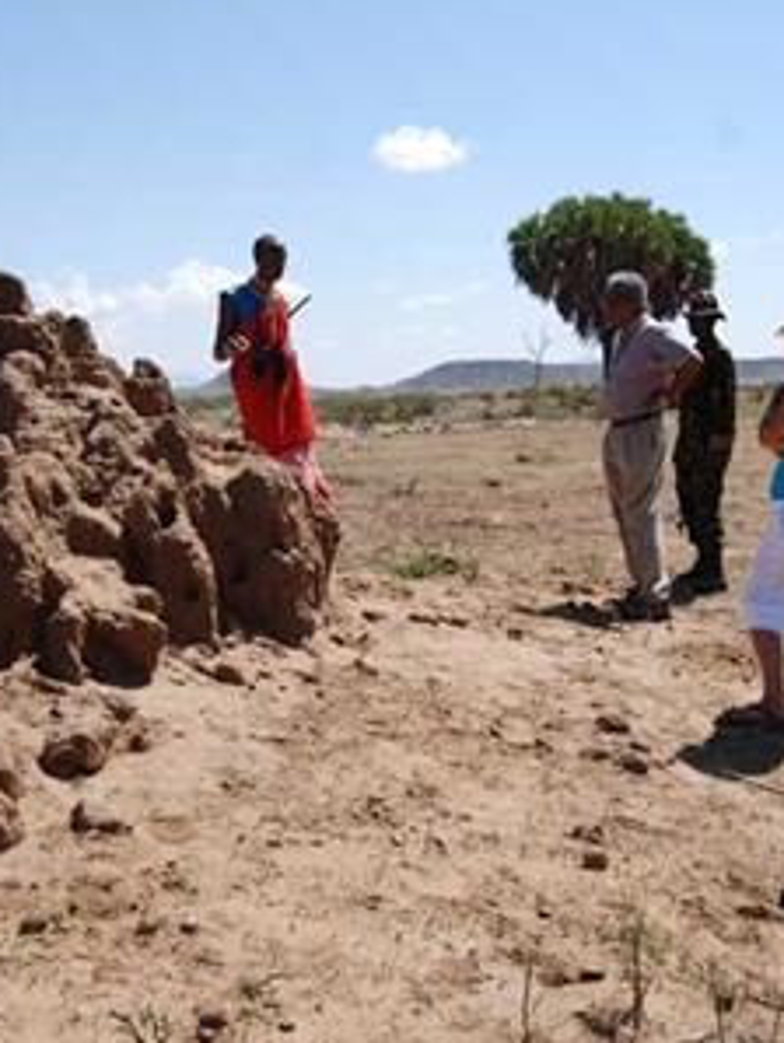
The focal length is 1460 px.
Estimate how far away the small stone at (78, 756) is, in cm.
455.1
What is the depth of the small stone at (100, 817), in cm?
425.8
